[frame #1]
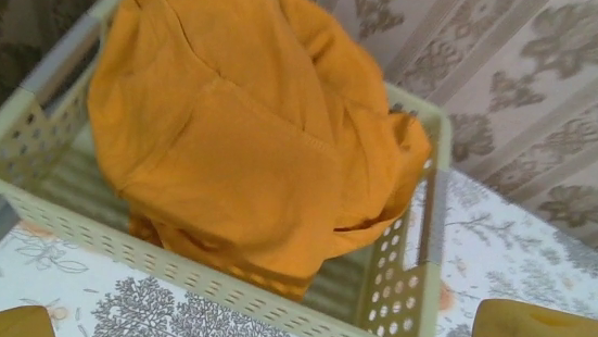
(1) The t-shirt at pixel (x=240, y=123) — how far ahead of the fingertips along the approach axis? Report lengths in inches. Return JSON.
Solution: {"answer_in": 7.7}
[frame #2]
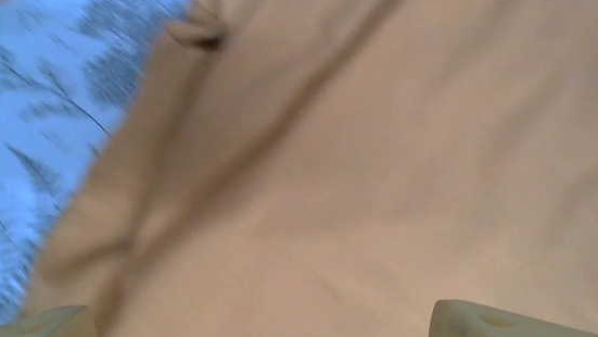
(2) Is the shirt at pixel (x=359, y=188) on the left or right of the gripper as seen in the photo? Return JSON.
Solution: {"answer": "right"}
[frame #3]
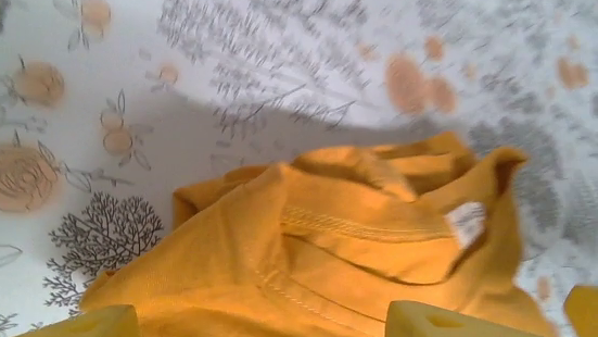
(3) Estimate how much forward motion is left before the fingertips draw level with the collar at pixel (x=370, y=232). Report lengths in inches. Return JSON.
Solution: {"answer_in": 2.8}
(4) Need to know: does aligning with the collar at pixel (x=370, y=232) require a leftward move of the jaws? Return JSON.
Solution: {"answer": false}
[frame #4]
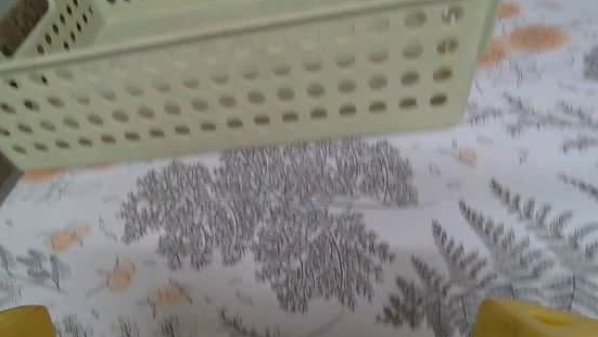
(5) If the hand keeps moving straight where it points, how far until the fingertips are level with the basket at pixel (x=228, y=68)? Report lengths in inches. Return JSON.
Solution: {"answer_in": 5.1}
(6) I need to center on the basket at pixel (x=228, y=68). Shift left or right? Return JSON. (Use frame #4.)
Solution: {"answer": "left"}
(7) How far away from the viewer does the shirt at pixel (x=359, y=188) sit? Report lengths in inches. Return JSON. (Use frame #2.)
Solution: {"answer_in": 9.9}
